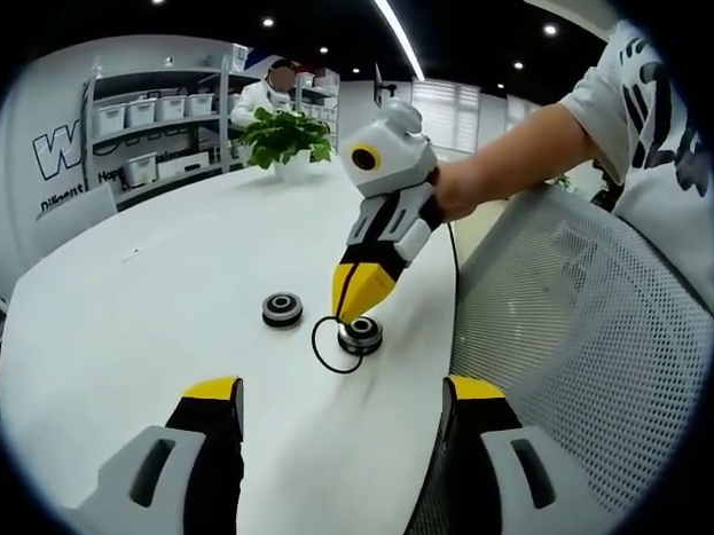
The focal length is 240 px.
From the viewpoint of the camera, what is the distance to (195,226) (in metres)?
0.47

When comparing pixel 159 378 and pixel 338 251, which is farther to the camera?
pixel 338 251

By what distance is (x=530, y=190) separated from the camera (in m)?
0.26

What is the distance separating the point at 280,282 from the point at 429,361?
0.20 metres

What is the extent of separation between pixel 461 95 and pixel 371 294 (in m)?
5.74

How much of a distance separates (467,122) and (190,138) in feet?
16.61

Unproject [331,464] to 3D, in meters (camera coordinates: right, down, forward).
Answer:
(-0.016, 0.134, 0.124)

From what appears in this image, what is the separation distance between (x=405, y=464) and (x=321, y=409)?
77 millimetres

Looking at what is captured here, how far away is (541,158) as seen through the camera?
8.22 inches

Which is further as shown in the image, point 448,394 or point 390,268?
point 390,268

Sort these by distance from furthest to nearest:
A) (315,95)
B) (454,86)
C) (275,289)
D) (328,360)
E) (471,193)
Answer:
(454,86) > (315,95) > (275,289) > (471,193) > (328,360)

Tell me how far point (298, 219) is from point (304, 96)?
4.12 m

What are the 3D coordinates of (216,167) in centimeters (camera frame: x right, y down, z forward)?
(-149.3, -106.7, 211.2)

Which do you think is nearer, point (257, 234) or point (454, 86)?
point (257, 234)

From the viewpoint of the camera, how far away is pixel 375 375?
196mm

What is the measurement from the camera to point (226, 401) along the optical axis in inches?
3.02

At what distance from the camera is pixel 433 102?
165.72 inches

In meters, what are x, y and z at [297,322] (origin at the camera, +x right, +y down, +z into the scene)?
(-0.062, 0.058, 0.245)

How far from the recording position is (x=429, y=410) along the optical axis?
16.5 cm

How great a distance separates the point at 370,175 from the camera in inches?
8.21

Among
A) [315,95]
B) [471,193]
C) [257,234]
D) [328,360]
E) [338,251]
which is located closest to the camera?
[328,360]

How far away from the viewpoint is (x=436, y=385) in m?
0.19

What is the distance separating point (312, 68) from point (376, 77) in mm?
2851
